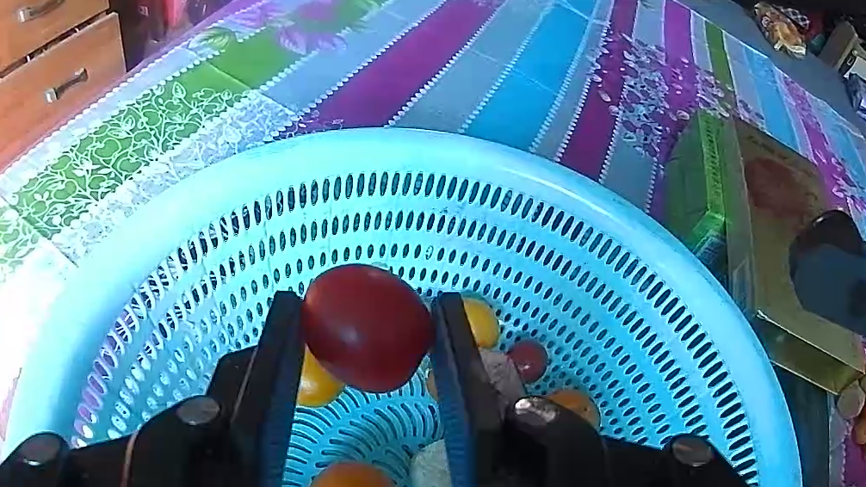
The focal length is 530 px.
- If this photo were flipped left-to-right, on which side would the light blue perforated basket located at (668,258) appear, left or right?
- left
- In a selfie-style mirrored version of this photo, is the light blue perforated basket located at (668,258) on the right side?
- no
